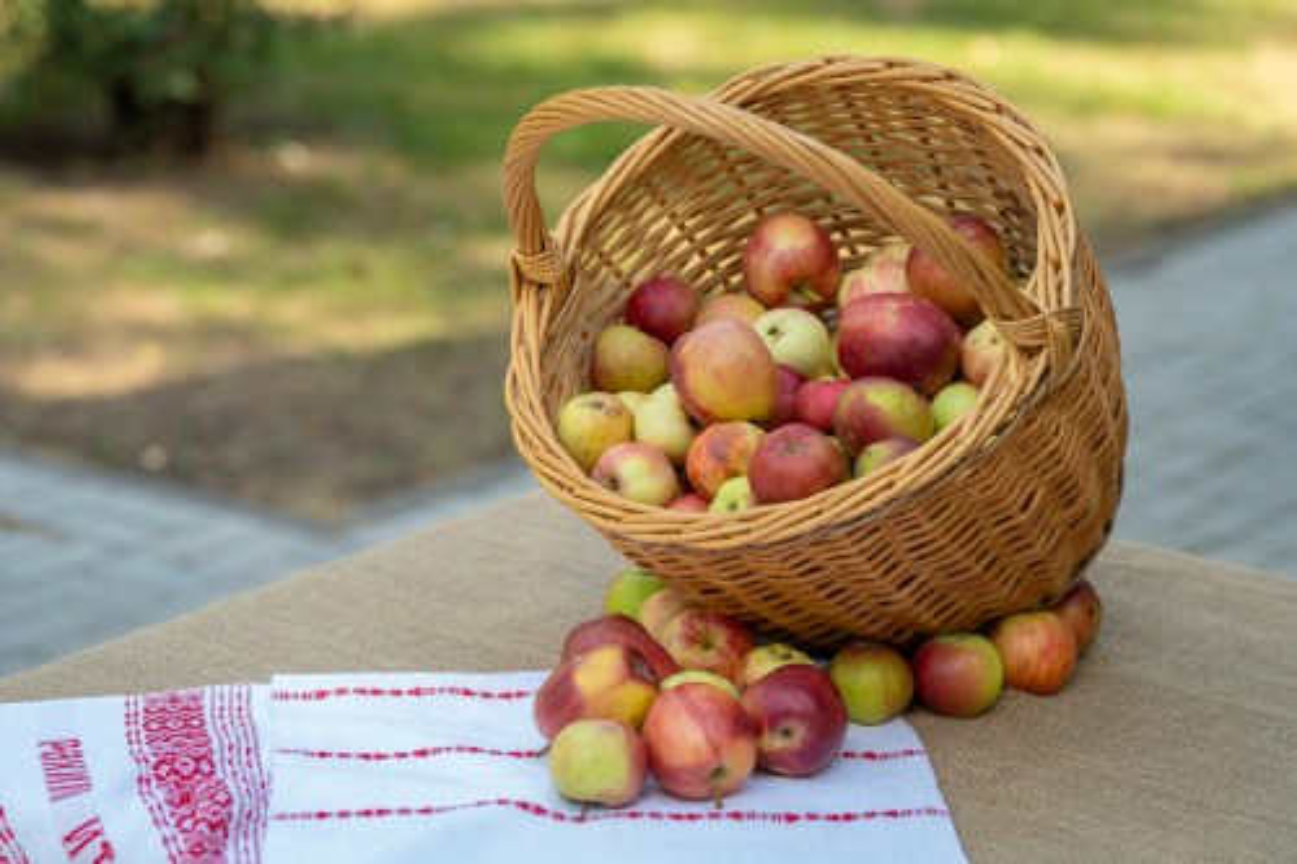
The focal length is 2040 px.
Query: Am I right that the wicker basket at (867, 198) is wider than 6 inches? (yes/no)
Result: yes
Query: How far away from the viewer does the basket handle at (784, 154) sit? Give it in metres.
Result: 1.156 metres
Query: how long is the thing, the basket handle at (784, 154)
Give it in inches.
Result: 13.3 inches
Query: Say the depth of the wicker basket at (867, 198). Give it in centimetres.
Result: 115.3 centimetres
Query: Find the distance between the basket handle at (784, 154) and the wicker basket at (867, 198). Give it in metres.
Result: 0.053 metres
